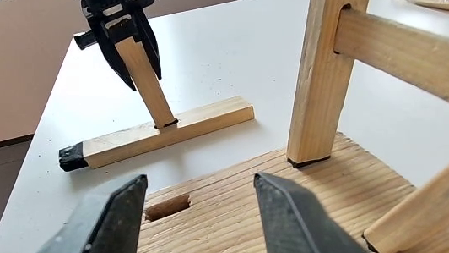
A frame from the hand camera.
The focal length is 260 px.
<question>Can the hand, opened 0.012 m, get around the short crossbar? True or false?</question>
<answer>False.</answer>
<question>How far is the short crossbar from where the picture was taken?</question>
<answer>About 0.28 m.</answer>
